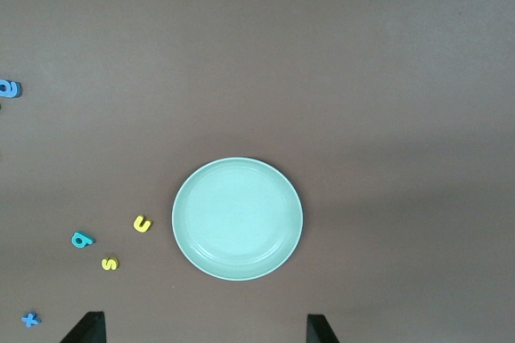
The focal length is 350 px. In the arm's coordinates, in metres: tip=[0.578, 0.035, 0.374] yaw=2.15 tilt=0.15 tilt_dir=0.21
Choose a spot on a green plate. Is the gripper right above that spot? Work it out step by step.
Green plate: at (238, 217)
Where the gripper would land: (235, 174)
Gap right in the picture: about 0.004 m
Gap up in the picture: about -0.070 m
Picture right, in the arm's axes = (cos(yaw), sin(yaw)) = (cos(2.15), sin(2.15)) = (-0.547, 0.837)
Picture up, in the arm's axes = (-sin(yaw), cos(yaw)) = (-0.837, -0.547)
Move = gap right * picture right + gap up * picture up = 0.004 * (-0.547, 0.837) + (-0.070) * (-0.837, -0.547) = (0.056, 0.042) m
Target = tip + move = (0.578, 0.035) + (0.056, 0.042) = (0.634, 0.077) m
Length of the move = sqrt(0.056^2 + 0.042^2) = 0.070 m
Lined up (within 0.02 m)? 0.070 >= 0.02, so no
